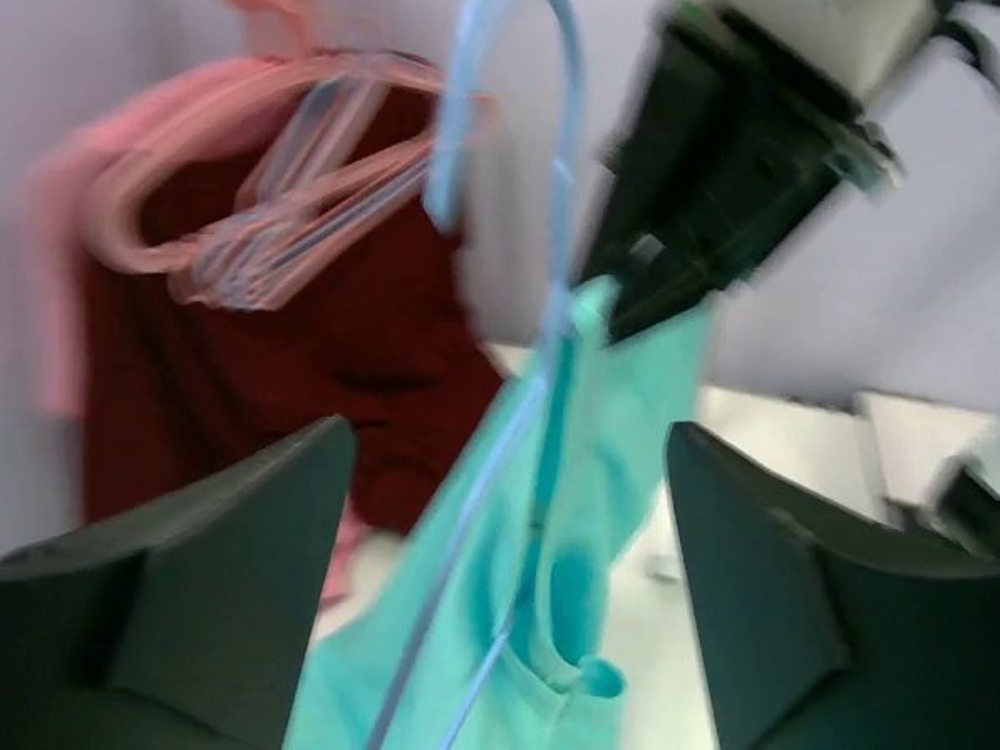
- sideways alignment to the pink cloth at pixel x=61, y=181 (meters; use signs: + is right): -0.303
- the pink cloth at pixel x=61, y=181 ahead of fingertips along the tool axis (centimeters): 27.5
